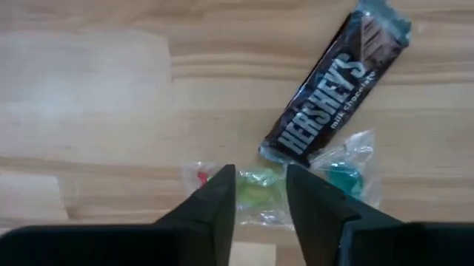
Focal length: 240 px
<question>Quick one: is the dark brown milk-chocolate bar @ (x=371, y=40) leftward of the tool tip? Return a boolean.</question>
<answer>false</answer>
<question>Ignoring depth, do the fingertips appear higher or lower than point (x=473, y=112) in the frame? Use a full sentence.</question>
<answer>In the frame, the fingertips appear lower than point (x=473, y=112).</answer>
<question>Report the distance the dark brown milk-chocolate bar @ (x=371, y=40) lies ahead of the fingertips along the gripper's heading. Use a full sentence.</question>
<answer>The fingertips would draw level with the dark brown milk-chocolate bar @ (x=371, y=40) after a forward move of 0.023 m.</answer>
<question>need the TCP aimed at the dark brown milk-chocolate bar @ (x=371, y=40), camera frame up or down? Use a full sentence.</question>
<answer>To point right at the dark brown milk-chocolate bar @ (x=371, y=40), the image-frame shift for the gripper is up.</answer>
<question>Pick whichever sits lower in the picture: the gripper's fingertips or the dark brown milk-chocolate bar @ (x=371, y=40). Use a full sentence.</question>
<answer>In the picture, the gripper's fingertips appear lower than the dark brown milk-chocolate bar @ (x=371, y=40).</answer>
